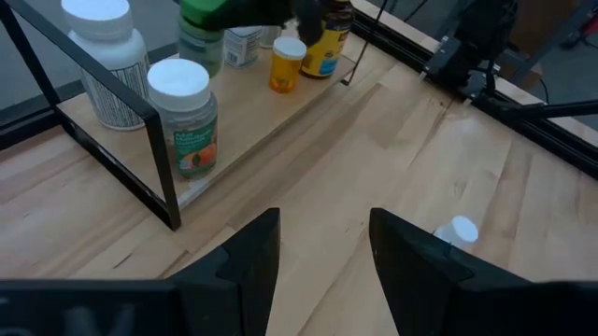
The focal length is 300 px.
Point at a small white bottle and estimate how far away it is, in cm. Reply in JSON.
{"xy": [458, 232], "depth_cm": 34.8}
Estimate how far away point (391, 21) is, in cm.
76.2
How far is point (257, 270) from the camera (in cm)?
6.9
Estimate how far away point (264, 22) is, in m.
0.30
